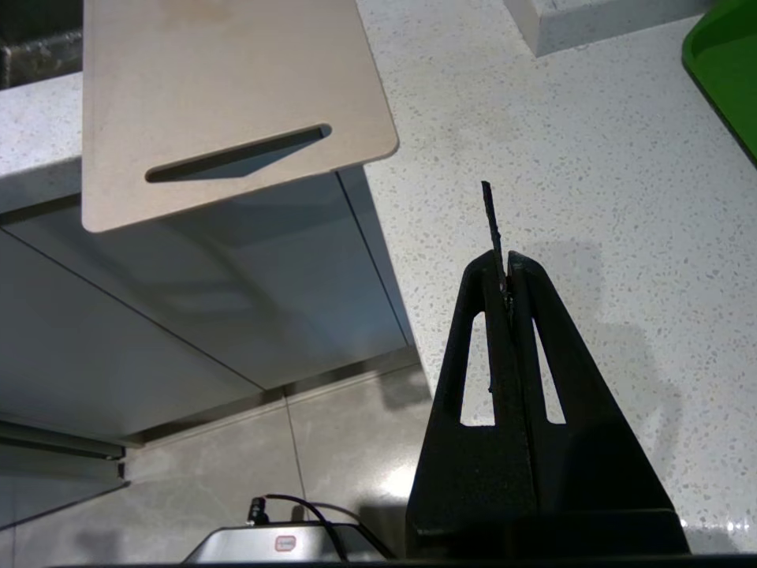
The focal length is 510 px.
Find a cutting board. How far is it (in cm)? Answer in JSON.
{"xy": [236, 105], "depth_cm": 42.8}
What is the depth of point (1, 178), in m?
0.406
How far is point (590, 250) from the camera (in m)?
0.364
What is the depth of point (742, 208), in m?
0.375
